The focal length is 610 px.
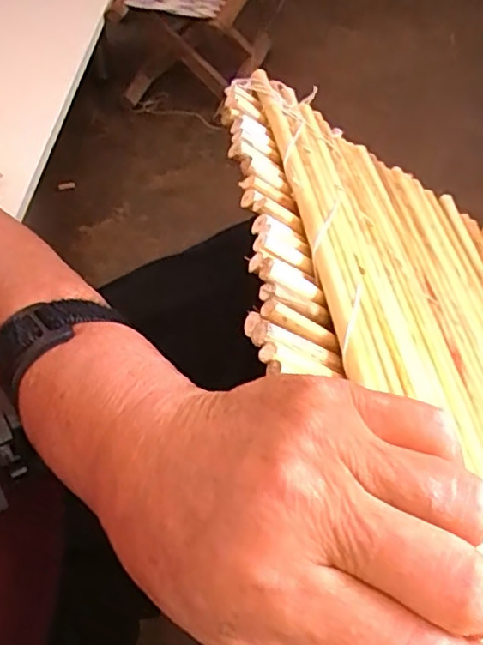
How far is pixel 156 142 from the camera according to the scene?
3.772 feet

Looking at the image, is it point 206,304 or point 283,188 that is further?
point 206,304

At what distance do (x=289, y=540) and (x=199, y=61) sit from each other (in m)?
1.15

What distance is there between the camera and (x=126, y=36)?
51.02 inches

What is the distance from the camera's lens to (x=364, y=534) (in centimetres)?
14.6

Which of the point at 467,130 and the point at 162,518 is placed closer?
the point at 162,518

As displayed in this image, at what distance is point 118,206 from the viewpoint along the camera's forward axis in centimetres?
102.6

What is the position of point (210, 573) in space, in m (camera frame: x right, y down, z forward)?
(-0.008, 0.063, 0.150)

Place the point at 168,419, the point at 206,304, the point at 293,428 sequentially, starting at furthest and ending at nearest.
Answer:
the point at 206,304 > the point at 168,419 > the point at 293,428

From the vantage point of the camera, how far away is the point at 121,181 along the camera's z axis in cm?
104.8

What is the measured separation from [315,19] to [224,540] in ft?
4.95

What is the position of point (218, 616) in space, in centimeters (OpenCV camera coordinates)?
(-0.6, 7.4, 15.1)

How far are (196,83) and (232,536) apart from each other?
1202 mm

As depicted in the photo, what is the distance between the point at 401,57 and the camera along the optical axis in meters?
1.27

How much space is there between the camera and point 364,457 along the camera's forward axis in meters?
0.16

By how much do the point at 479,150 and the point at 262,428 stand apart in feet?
3.76

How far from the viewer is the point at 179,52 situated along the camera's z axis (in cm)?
117.3

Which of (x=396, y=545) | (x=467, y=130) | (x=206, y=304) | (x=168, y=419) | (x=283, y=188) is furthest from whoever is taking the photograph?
(x=467, y=130)

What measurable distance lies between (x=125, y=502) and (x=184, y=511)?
0.03 meters

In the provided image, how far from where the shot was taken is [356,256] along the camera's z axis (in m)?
0.30

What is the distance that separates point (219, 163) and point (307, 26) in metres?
0.58

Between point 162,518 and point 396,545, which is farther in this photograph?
point 162,518

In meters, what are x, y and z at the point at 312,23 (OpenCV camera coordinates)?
(0.167, -0.704, 1.448)
